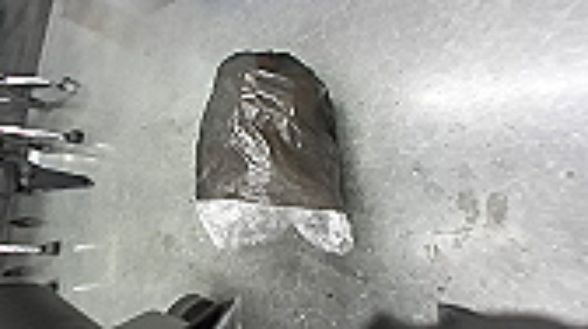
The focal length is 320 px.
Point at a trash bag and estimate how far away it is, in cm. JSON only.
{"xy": [267, 159], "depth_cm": 49.2}
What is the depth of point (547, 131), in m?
0.45
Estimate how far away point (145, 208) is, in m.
1.04
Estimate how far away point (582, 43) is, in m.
0.44
